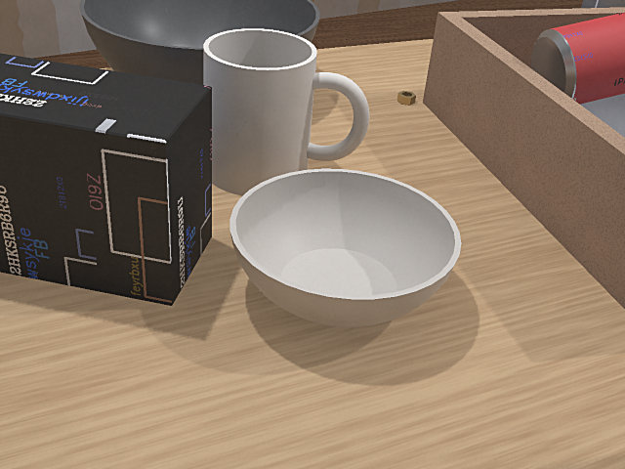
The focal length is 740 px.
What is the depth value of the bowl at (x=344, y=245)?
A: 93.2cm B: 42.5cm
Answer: B
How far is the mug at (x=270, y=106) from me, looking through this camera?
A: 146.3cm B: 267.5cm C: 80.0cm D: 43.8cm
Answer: D
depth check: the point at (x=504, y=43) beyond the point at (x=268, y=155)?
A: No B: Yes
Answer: B
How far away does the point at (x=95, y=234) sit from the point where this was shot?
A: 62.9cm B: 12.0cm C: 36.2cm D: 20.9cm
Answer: C
